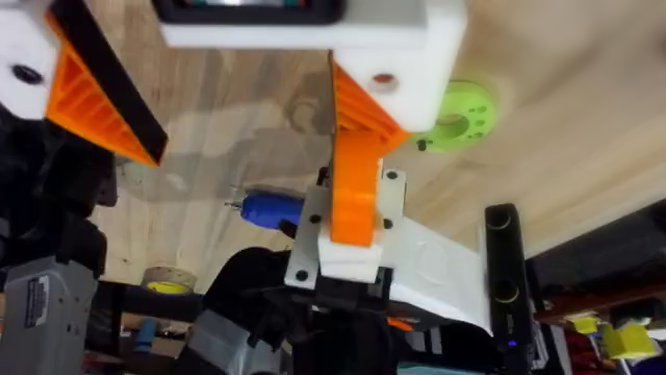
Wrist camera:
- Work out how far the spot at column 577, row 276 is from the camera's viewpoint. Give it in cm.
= 303.9
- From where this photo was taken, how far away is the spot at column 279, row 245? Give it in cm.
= 67.7
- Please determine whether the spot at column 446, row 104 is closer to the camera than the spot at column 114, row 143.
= nope
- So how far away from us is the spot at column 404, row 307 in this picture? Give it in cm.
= 78.8
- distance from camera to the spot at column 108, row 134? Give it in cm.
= 12.8
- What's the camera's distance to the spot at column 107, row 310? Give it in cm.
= 148.0
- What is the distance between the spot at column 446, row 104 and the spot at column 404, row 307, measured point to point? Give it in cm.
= 54.5
